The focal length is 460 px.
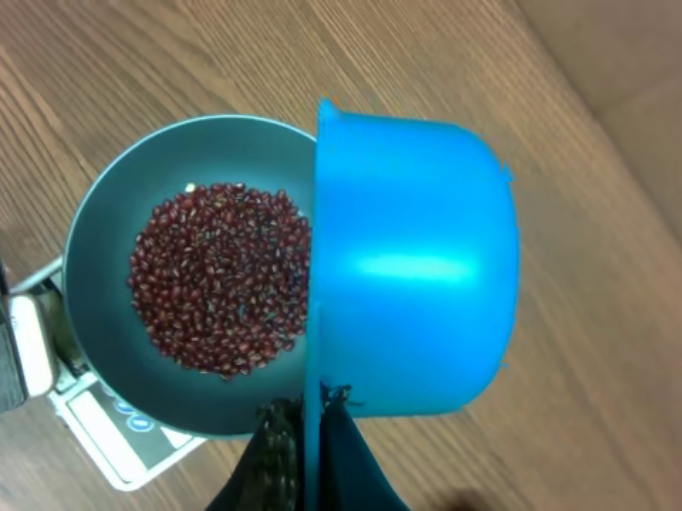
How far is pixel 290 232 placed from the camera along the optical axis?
0.965 feet

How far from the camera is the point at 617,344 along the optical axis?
40.3cm

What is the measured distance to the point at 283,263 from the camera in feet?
0.955

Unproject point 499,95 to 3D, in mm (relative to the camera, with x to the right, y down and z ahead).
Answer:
(135, -137, 399)

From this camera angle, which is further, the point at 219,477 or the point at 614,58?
the point at 614,58

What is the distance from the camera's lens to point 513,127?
0.399 meters

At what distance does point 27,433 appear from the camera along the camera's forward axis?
0.294 m

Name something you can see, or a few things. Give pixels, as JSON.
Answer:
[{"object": "blue plastic scoop", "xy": [415, 270]}]

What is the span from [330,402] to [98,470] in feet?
0.958

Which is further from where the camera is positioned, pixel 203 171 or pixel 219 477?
pixel 219 477

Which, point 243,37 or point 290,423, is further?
point 243,37

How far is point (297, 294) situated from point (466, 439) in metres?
0.187

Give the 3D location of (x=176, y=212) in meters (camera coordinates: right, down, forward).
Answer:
(-0.100, -0.026, 0.276)

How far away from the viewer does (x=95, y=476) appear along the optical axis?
301mm

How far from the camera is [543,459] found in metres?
0.378

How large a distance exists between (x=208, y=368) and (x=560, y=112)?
0.362m

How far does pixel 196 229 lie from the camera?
27.7cm

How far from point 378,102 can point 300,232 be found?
14.4 centimetres
